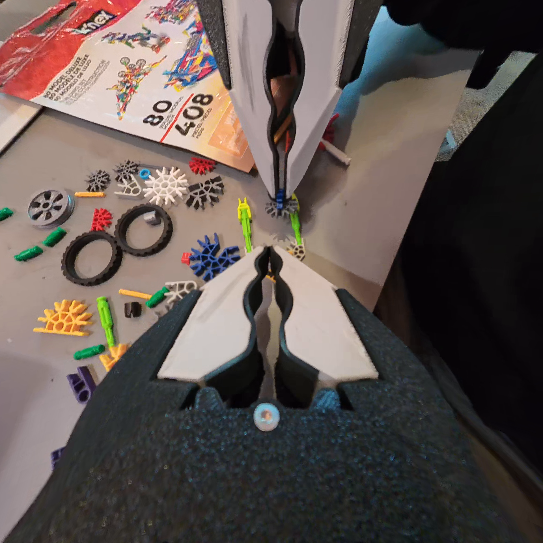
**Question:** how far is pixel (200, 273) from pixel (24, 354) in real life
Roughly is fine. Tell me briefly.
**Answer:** The distance of pixel (24, 354) from pixel (200, 273) is about 5 inches.

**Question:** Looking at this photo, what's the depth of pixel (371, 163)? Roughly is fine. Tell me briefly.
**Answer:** Pixel (371, 163) lies at roughly 8 inches from the camera.

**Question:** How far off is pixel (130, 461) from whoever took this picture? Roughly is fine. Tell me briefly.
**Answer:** By my estimate, pixel (130, 461) is 2 inches from the camera.

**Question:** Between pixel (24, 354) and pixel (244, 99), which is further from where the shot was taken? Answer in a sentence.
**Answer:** Out of pixel (244, 99) and pixel (24, 354), the one further from the camera is pixel (24, 354).

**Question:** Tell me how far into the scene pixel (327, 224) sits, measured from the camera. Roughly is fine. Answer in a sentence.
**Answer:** From the viewpoint of this photo, pixel (327, 224) is 7 inches away.

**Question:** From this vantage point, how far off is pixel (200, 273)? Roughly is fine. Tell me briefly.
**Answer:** Pixel (200, 273) lies at roughly 7 inches from the camera.

